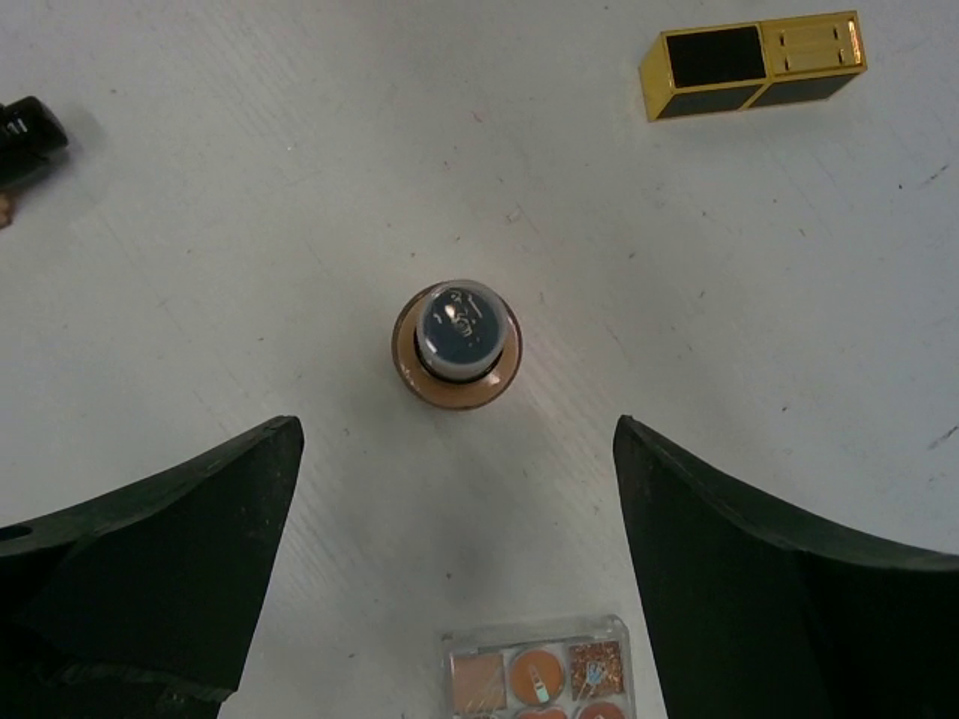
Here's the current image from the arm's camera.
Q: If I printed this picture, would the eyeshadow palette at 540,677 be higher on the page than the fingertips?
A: No.
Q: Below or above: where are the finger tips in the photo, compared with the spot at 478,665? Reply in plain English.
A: In the photo, the finger tips are above the spot at 478,665.
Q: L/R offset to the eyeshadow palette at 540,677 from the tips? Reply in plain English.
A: 2.8 centimeters right, more or less.
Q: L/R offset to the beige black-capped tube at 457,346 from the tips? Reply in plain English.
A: 0.2 centimeters right, more or less.
